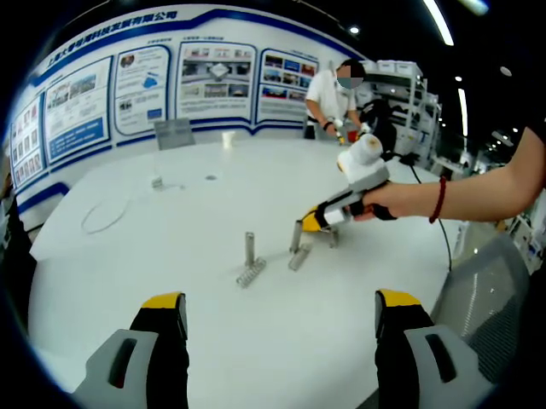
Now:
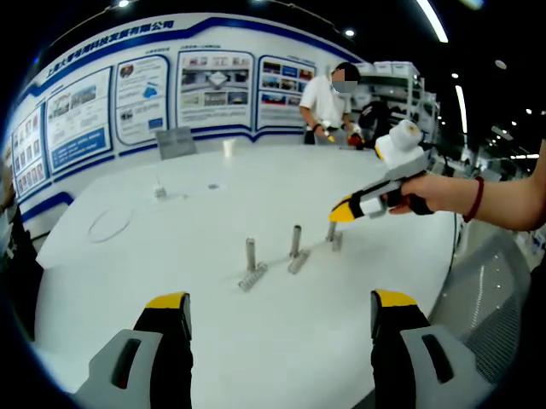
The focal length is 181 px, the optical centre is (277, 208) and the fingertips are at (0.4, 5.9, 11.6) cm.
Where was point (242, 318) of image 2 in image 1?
[241, 316]
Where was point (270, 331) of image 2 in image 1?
[270, 330]
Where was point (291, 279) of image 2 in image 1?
[290, 275]
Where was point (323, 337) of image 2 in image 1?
[324, 337]
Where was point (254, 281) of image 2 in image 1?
[253, 277]
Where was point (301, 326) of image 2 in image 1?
[301, 326]
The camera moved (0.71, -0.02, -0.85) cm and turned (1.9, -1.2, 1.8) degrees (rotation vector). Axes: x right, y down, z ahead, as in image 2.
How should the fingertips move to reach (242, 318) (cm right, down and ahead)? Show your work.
Match in image 1: (241, 316)
Lens distortion: too large to triangulate
Estimated depth ≈ 19.2 cm
Right of the camera ≈ -4.3 cm
Down from the camera ≈ 13.6 cm
From the fingertips = (right, down, depth) - fingertips = (-4.3, 13.6, 19.2) - (0.4, 5.9, 11.6) = (-4.7, 7.7, 7.6) cm
If I closed now, would that point be between the fingertips? no
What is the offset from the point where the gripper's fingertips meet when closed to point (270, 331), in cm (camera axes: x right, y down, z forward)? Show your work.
Match in image 1: (270, 330)
Lens distortion: too large to triangulate
Estimated depth ≈ 17.9 cm
Right of the camera ≈ -0.8 cm
Down from the camera ≈ 14.5 cm
From the fingertips = (right, down, depth) - fingertips = (-0.8, 14.5, 17.9) - (0.4, 5.9, 11.6) = (-1.2, 8.6, 6.3) cm
If I closed now, would that point be between the fingertips? no
